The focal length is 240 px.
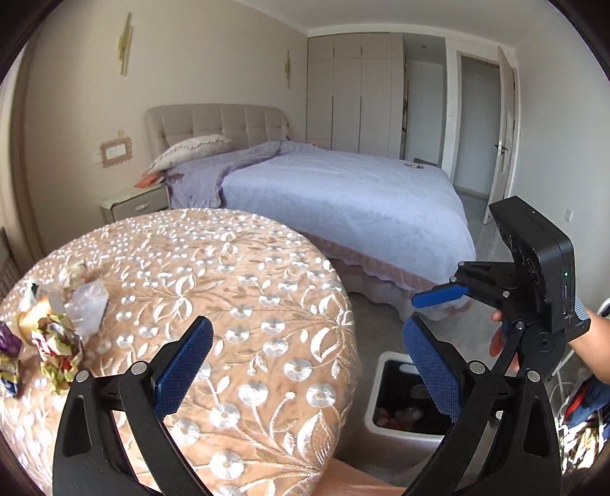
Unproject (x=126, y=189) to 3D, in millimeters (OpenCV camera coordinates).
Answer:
(-1375, -506, 1354)

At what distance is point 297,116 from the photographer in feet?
9.947

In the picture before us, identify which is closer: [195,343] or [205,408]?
[195,343]

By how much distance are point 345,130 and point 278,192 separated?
8.790 ft

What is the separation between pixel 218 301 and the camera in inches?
10.47

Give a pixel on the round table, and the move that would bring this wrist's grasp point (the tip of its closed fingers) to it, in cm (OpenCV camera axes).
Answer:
(236, 290), offset (-8.8, 0.9, 15.8)

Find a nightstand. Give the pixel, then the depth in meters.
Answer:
[134,202], 1.204 meters

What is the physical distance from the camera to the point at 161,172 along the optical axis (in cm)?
138.6

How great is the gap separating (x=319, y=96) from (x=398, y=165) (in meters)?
2.193

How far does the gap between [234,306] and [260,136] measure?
2.573 metres

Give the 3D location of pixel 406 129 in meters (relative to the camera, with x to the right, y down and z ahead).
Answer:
(1.630, -2.041, 3.174)

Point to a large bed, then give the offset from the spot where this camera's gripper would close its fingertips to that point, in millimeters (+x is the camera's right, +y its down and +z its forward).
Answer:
(343, 198), offset (149, -260, 770)

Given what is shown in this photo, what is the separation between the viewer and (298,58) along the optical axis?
256.6cm

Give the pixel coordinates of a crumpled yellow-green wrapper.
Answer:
(57, 343)

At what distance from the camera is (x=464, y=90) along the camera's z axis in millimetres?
2371

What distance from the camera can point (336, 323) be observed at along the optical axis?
0.238 metres

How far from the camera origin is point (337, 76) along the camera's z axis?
272.0cm

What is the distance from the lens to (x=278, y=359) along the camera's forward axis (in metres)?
0.197

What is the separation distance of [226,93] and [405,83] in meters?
2.447

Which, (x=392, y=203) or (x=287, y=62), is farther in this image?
(x=287, y=62)

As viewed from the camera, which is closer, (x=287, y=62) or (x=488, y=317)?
(x=488, y=317)

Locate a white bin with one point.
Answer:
[385,381]
